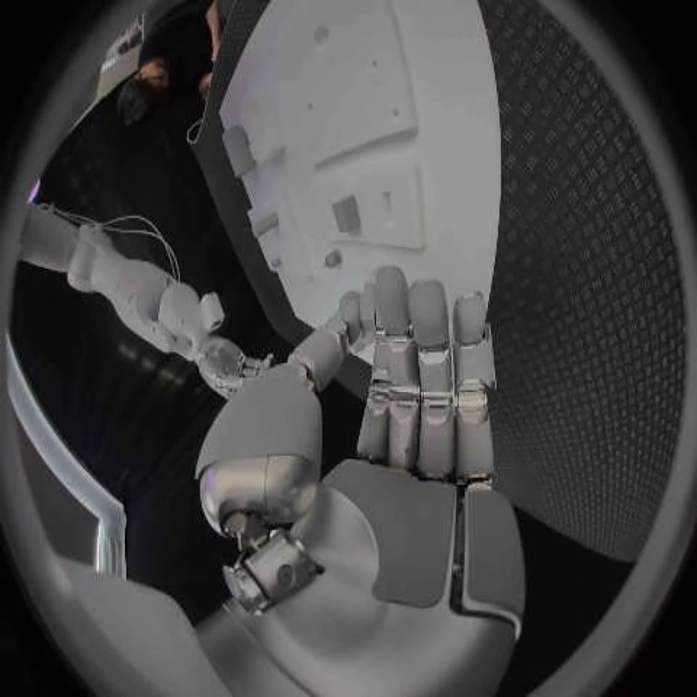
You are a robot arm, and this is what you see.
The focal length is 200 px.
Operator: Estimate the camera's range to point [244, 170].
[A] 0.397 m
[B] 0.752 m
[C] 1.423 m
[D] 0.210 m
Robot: [D] 0.210 m
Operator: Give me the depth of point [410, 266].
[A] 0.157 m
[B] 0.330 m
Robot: [A] 0.157 m
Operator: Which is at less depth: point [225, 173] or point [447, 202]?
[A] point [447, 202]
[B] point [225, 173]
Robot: [A] point [447, 202]
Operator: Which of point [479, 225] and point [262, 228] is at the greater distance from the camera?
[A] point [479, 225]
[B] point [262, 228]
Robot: [B] point [262, 228]
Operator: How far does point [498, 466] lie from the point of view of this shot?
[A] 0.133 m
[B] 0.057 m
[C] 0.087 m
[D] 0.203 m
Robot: [D] 0.203 m
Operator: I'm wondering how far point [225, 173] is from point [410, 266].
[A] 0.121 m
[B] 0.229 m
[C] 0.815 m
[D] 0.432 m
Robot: [D] 0.432 m
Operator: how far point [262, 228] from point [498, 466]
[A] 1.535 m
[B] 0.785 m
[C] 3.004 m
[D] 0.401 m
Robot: [D] 0.401 m
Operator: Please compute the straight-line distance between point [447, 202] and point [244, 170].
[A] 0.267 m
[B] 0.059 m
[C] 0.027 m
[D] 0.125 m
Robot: [A] 0.267 m
